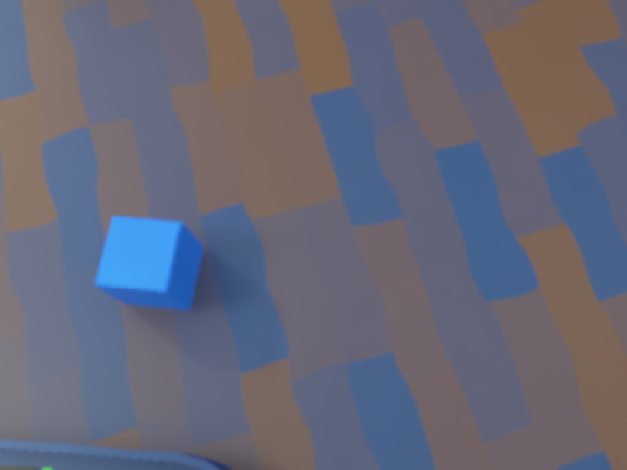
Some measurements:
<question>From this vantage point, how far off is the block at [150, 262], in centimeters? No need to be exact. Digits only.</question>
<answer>30</answer>
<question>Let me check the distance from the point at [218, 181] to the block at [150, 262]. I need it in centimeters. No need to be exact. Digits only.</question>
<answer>7</answer>
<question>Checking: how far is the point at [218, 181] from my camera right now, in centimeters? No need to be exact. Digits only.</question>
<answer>35</answer>
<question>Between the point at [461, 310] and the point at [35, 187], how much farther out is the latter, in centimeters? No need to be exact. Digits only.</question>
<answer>6</answer>
